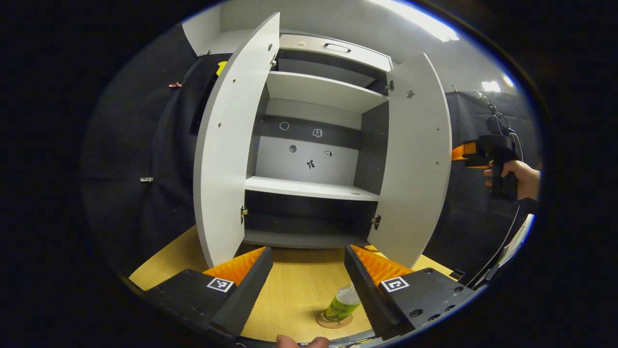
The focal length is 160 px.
Input: Camera-to-point at (393, 245) range? Give it in centimeters.
Output: The camera is 38.5 cm from the point at (393, 245).
Input: Please report the distance between the lens and the point at (183, 182). Give it in centimeters.
Output: About 77.9 cm from the camera.
Input: Between the point at (304, 131) and the point at (183, 182), what's the distance? Give it in centimeters.
Output: Estimated: 86.7 cm.
